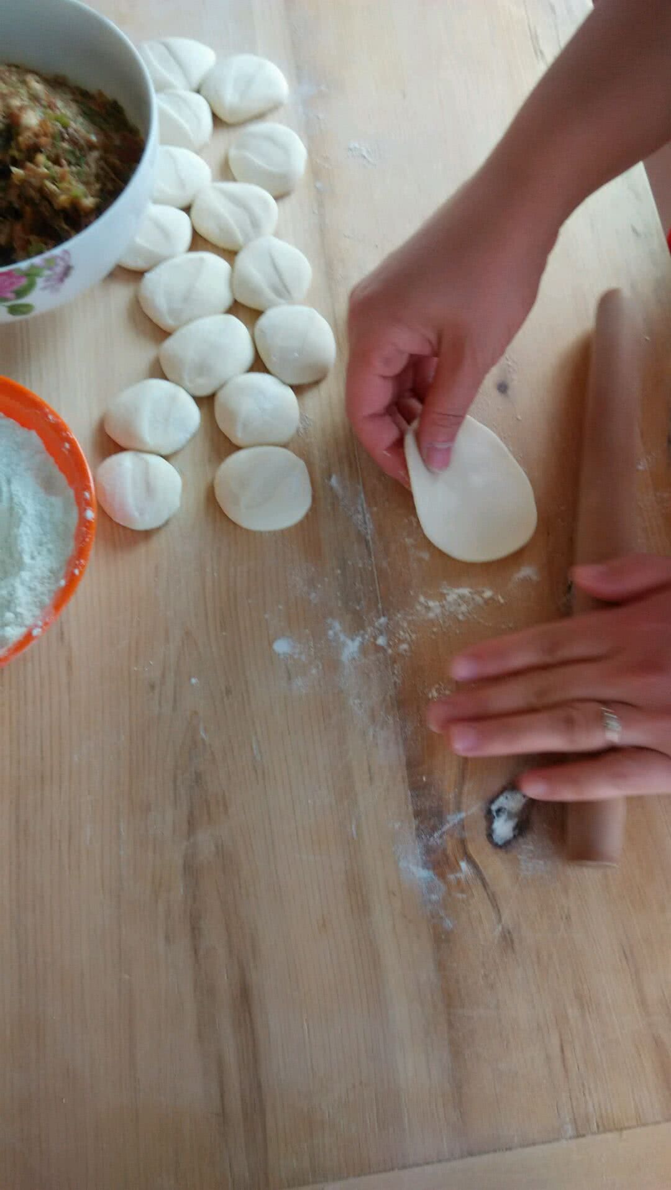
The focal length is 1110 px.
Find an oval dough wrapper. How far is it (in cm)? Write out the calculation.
Pixel: (474, 496)
Opposite edges: (413, 428), (508, 552)
Apparent size = sqrt((508 - 413)^2 + (552 - 428)^2) = 156 px
True size: about 8.1 cm
Depth = focal length * true size / apparent size = 1110 * 8.1 / 156 = 57.6 cm
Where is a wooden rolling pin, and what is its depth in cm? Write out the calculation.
Pixel: (604, 518)
Opposite edges: (595, 861), (614, 289)
Apparent size = sqrt((614 - 595)^2 + (861 - 289)^2) = 572 px
True size: about 29.6 cm
Depth = focal length * true size / apparent size = 1110 * 29.6 / 572 = 57.4 cm
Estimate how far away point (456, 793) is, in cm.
54.4
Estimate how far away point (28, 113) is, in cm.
54.7
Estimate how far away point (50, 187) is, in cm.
53.9
